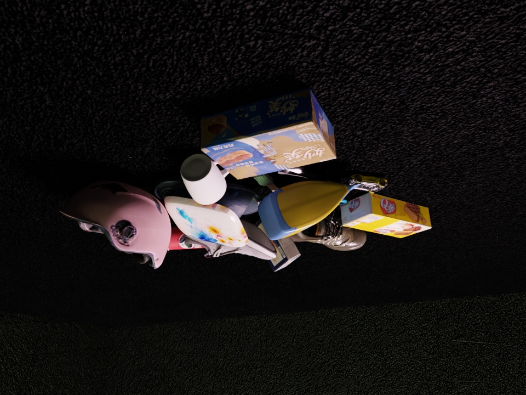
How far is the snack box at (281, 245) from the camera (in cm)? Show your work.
Edges: (259, 222), (282, 268)
Real size across the view: about 14.4 cm
Size in pixels = sqrt((282 - 259)^2 + (268 - 222)^2) = 51 px
Focal length: about 500 px
Distance = focal length * real size / size in pixels = 500 * 14.4 / 51 = 141.2 cm
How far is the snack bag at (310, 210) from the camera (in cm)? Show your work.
Edges: (261, 224), (347, 185)
Real size across the view: about 21.4 cm
Size in pixels = sqrt((347 - 261)^2 + (224 - 185)^2) = 94 px
Distance = focal length * real size / size in pixels = 500 * 21.4 / 94 = 113.8 cm
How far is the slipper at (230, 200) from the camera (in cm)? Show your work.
Edges: (159, 183), (258, 205)
Real size across the view: about 23.8 cm
Size in pixels = sqrt((258 - 159)^2 + (205 - 183)^2) = 101 px
Distance = focal length * real size / size in pixels = 500 * 23.8 / 101 = 117.8 cm
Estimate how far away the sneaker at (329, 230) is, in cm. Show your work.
Edges: (298, 232), (363, 246)
Real size across the view: about 17.7 cm
Size in pixels = sqrt((363 - 298)^2 + (246 - 232)^2) = 66 px
Distance = focal length * real size / size in pixels = 500 * 17.7 / 66 = 134.1 cm
